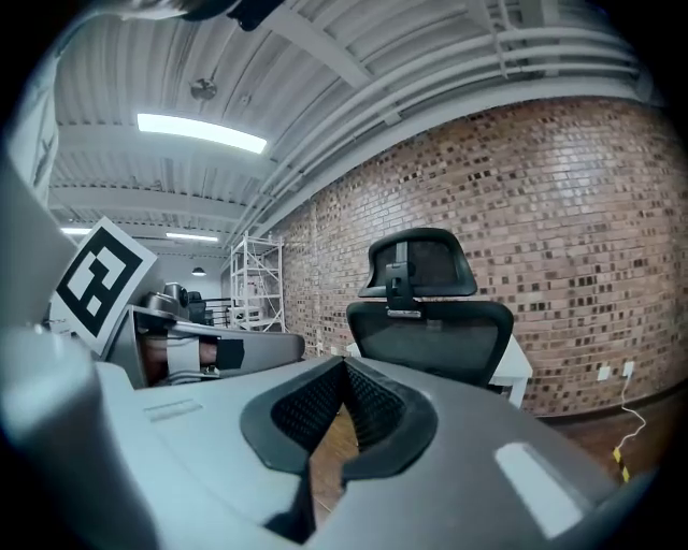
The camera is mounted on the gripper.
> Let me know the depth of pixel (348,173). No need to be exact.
5 ft
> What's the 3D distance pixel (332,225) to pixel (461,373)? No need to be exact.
6 ft
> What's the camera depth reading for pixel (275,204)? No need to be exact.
9 ft
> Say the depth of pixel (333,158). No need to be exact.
6 ft
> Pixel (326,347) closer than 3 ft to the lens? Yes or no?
no
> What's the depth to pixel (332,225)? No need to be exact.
6 ft
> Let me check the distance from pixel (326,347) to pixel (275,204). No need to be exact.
9 ft
